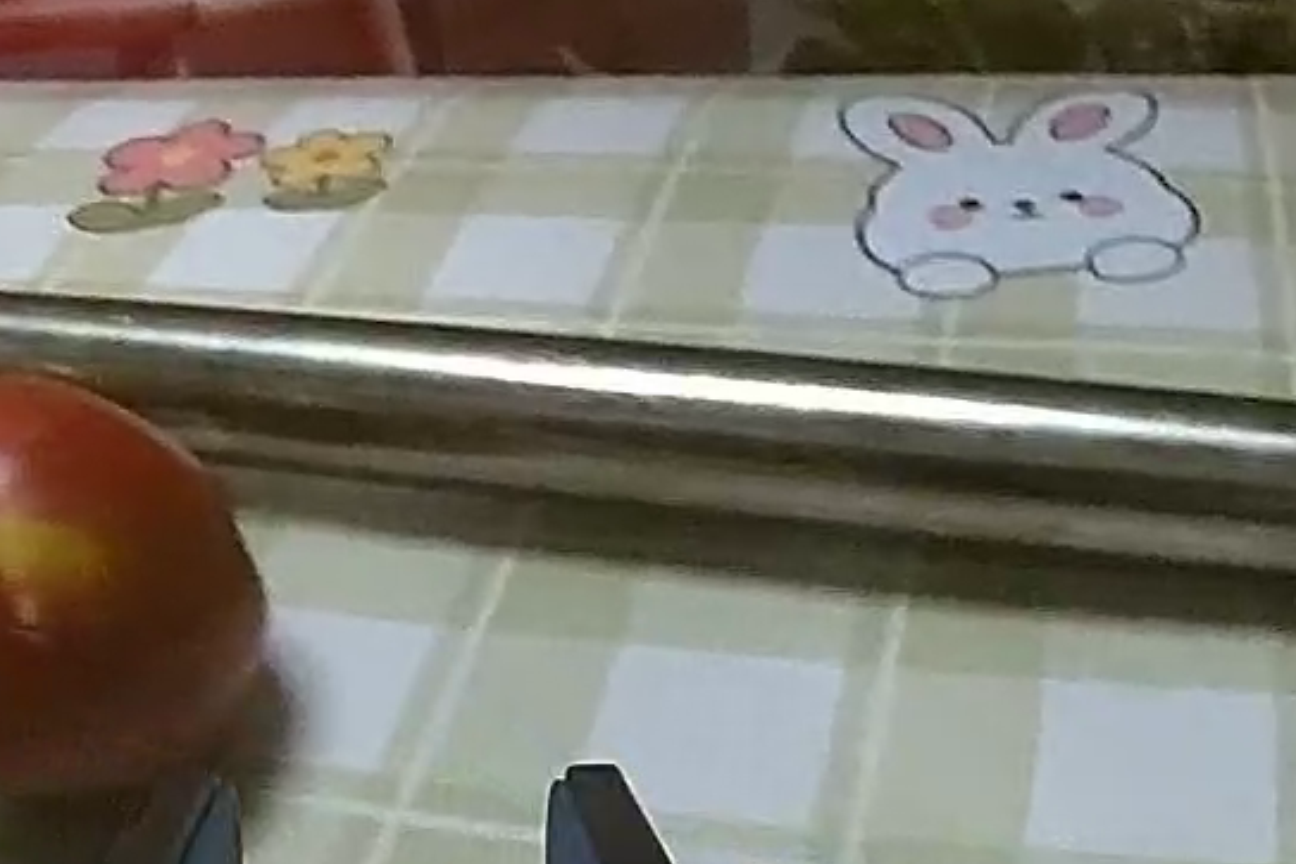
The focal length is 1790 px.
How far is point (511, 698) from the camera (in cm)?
28.2
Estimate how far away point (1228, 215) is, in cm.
35.2
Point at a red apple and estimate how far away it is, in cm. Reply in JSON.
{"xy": [41, 593], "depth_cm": 24.9}
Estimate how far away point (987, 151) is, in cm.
39.1
